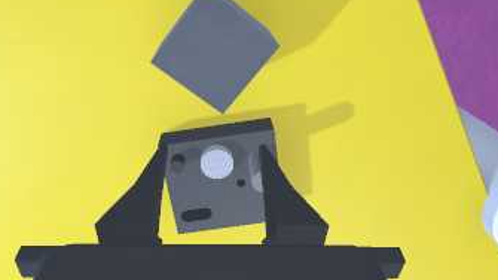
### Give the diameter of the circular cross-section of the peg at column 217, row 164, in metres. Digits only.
0.028

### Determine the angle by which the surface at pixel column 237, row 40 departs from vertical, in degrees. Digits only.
90

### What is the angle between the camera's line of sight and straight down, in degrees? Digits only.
26

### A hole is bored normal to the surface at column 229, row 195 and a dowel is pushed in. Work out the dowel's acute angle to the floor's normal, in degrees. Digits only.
0

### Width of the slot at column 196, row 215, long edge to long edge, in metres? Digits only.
0.013

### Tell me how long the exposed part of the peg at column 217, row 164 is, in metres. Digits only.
0.009

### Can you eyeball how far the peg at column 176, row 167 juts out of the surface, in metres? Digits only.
0.012

